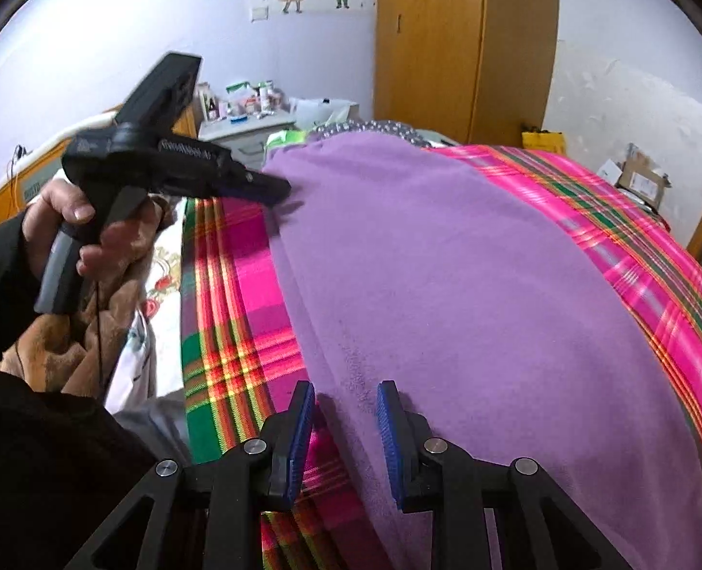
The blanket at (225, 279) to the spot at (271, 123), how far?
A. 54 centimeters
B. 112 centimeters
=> B
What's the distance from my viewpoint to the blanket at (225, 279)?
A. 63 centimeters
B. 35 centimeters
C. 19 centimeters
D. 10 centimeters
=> C
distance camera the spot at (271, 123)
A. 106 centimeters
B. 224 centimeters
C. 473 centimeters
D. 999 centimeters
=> A
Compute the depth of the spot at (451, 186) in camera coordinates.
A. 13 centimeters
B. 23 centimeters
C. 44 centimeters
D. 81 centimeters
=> B
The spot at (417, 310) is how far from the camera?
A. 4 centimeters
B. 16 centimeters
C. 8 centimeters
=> B
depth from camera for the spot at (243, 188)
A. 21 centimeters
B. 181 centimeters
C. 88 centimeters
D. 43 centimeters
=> A
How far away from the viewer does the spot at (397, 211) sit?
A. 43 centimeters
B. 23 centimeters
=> B
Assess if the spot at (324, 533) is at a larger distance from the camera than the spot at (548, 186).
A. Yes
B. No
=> B
